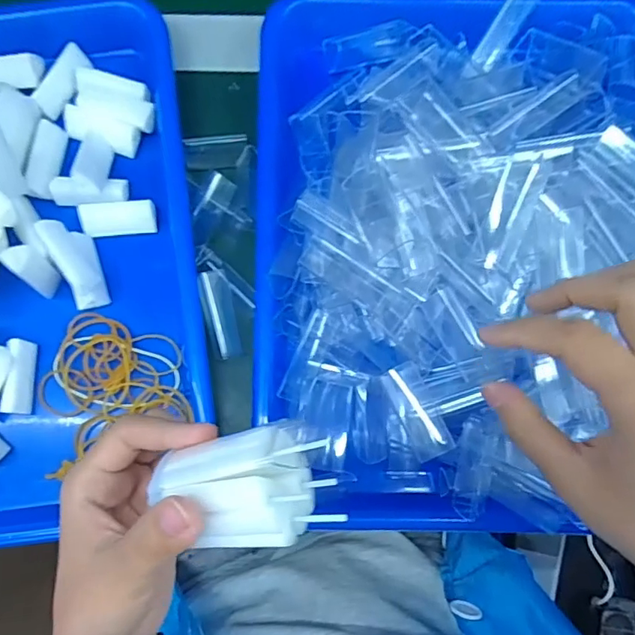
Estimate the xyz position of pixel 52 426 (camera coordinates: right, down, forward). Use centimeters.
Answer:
(-17.2, 7.3, 31.1)

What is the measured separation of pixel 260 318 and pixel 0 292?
0.181m

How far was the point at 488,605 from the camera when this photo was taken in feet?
1.043

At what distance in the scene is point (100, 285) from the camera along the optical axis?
12.97 inches

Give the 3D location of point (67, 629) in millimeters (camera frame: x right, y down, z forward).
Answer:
(-112, 139, 197)

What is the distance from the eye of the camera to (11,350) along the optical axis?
301mm

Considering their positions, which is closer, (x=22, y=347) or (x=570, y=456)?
(x=570, y=456)

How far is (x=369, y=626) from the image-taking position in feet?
1.111

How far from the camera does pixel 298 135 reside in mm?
360

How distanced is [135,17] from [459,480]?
349mm

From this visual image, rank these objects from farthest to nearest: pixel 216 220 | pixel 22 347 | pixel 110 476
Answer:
pixel 216 220 > pixel 22 347 > pixel 110 476

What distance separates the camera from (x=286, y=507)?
17.7 cm

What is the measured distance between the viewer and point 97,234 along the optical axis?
33.9 centimetres

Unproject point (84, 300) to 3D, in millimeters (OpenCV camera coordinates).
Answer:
(-147, -6, 320)

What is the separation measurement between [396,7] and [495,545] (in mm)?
378

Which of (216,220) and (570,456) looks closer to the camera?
(570,456)

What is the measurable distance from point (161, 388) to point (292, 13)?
24.4 centimetres

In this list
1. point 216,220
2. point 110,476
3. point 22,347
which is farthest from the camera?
point 216,220

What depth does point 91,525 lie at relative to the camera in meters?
0.203

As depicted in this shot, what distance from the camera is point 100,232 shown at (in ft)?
1.113

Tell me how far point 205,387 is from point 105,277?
0.103 meters

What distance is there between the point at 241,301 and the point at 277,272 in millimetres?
36
